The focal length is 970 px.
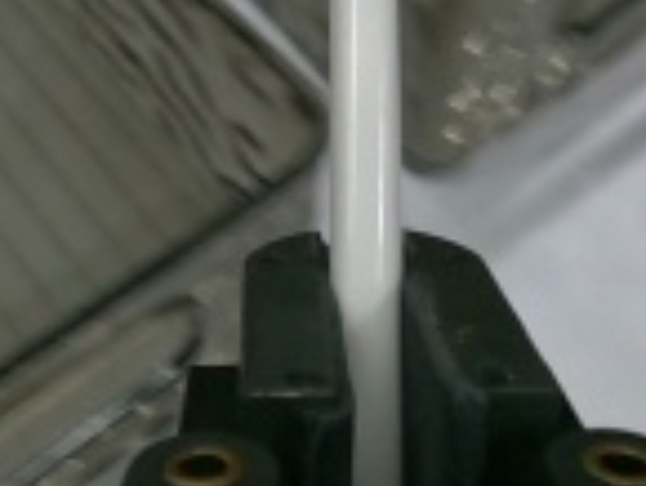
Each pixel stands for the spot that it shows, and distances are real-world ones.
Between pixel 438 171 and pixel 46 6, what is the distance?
0.380 ft

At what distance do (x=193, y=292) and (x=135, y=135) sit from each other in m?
0.092

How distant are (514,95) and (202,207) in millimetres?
79

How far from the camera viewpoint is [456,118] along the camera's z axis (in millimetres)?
222

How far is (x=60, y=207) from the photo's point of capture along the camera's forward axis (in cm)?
23.5

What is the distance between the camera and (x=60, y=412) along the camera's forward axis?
16.2cm

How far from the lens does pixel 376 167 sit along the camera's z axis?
0.374ft

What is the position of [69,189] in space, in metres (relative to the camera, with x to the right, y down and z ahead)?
(-0.063, -0.013, 0.237)

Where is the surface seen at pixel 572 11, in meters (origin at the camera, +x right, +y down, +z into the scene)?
(0.053, -0.050, 0.210)

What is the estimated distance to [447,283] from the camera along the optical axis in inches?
3.79

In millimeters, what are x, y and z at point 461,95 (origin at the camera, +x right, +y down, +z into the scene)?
(30, -32, 213)

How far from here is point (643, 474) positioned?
70mm

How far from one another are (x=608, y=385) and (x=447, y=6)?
9.3 centimetres

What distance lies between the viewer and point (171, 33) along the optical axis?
19.5cm

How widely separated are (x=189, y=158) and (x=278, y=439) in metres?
0.172

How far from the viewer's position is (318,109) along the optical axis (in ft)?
0.523

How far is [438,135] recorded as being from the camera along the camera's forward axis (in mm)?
226
